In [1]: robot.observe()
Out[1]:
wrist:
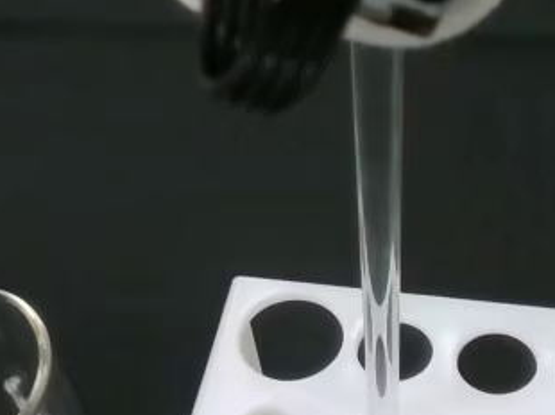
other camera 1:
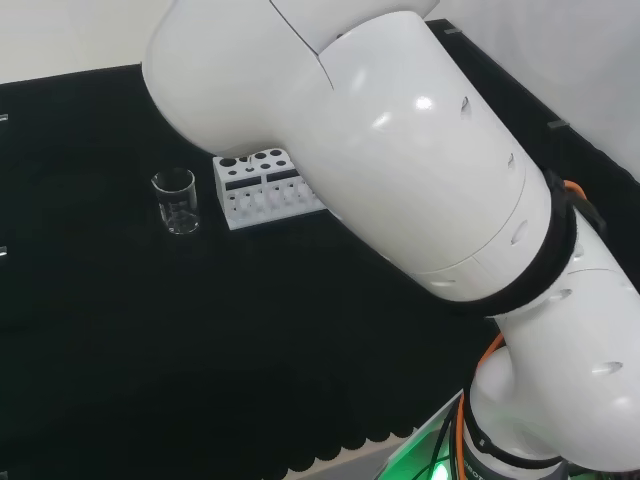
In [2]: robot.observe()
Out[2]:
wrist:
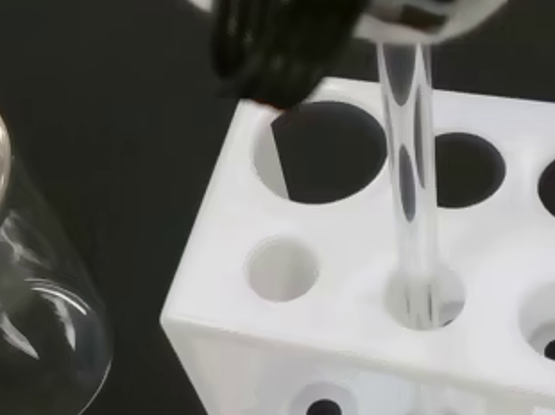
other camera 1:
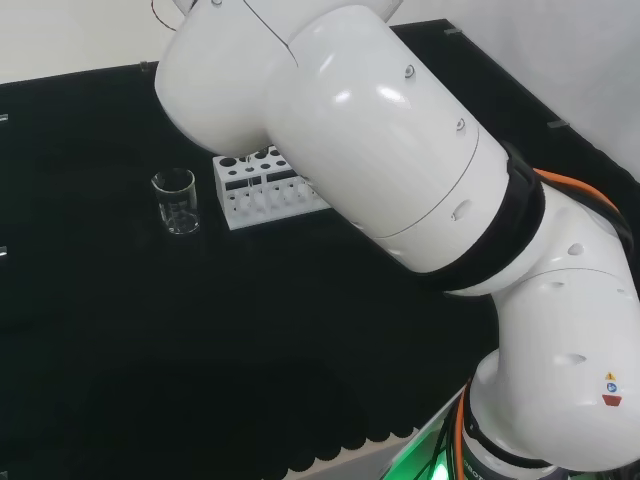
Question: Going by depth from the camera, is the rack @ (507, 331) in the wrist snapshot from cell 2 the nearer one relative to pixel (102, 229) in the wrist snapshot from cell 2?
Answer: yes

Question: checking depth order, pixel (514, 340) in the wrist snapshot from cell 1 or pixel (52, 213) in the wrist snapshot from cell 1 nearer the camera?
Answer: pixel (514, 340) in the wrist snapshot from cell 1

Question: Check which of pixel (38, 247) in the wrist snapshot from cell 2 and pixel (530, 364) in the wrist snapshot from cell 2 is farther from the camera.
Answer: pixel (38, 247) in the wrist snapshot from cell 2

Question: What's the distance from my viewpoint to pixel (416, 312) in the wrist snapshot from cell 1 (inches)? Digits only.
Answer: 12.9

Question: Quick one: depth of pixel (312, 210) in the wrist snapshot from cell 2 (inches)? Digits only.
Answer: 9.6

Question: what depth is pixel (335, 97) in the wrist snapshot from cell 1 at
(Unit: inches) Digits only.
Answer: 20.6

